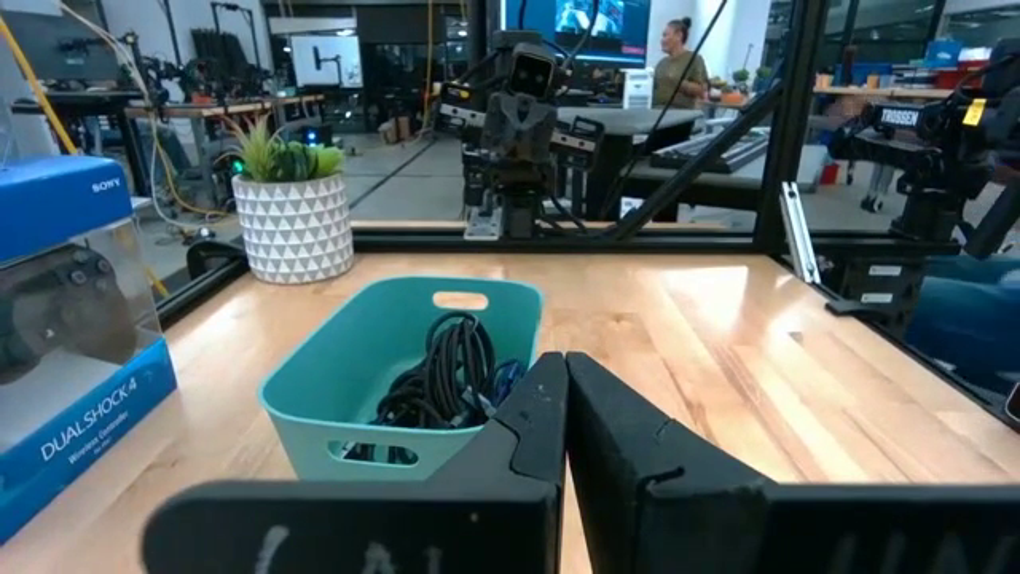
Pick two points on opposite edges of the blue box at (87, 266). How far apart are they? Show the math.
Actual size: about 20.5 cm
Opposite edges: (87, 158), (87, 467)
Size in pixels = 467 - 158 = 309 px
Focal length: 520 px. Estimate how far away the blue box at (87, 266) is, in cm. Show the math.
Depth = focal length * actual size / size in pixels = 520 * 20.5 / 309 = 34.5 cm
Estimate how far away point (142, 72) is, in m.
4.085
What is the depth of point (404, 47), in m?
5.660
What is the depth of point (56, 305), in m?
0.322
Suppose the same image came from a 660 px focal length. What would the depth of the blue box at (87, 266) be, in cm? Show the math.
Depth = focal length * actual size / size in pixels = 660 * 20.5 / 309 = 43.8 cm
